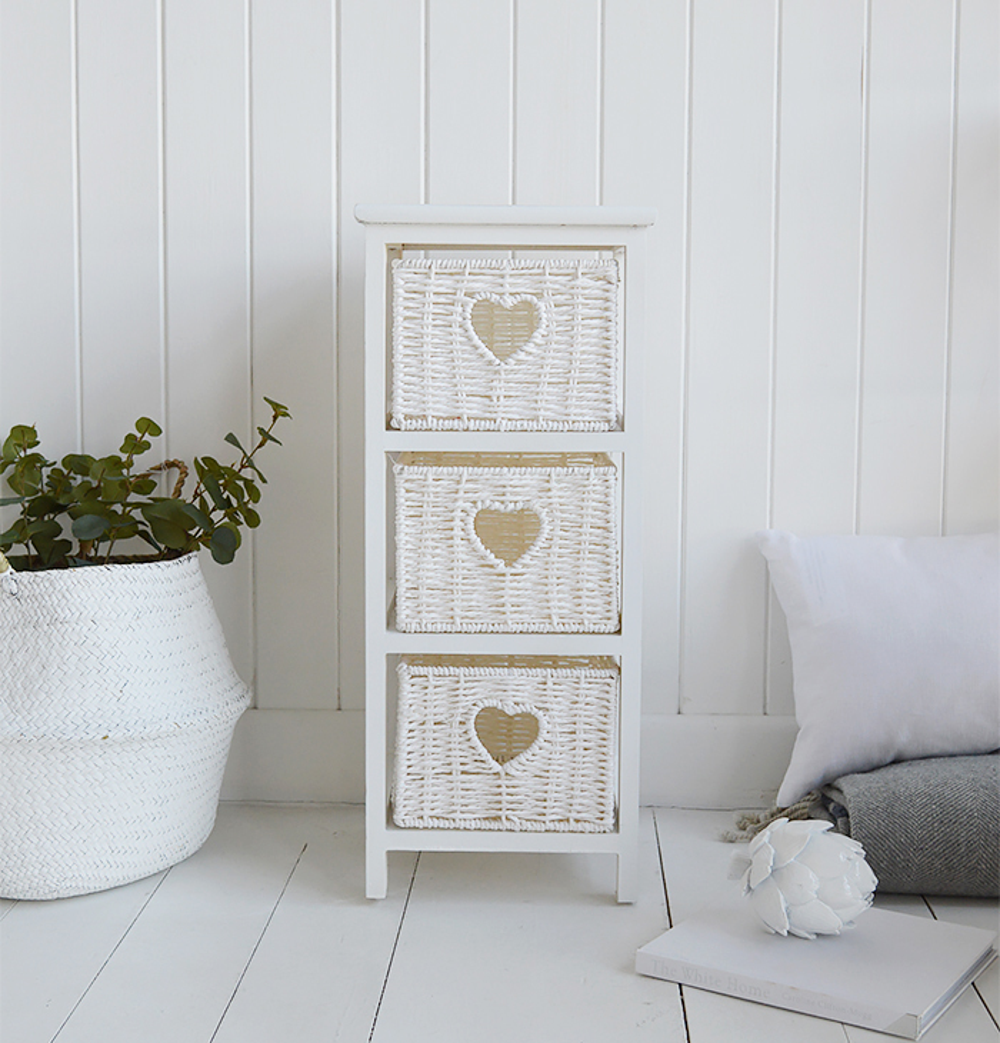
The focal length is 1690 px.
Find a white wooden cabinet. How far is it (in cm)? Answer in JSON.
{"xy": [379, 509], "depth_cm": 152.7}
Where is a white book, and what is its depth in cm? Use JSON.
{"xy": [827, 967], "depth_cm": 137.5}
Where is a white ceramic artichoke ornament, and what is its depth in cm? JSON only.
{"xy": [807, 879], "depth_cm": 139.8}
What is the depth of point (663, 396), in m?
1.77
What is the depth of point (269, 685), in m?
1.81
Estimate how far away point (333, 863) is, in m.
1.63
